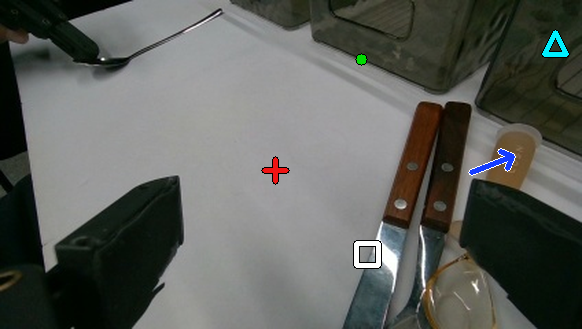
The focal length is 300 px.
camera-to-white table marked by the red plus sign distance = 18.9 cm
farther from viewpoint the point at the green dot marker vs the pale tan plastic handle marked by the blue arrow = The point at the green dot marker
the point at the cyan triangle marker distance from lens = 14.6 cm
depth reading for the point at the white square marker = 14.4 cm
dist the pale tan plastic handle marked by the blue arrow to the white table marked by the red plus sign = 12.9 cm
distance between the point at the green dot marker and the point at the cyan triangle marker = 13.6 cm
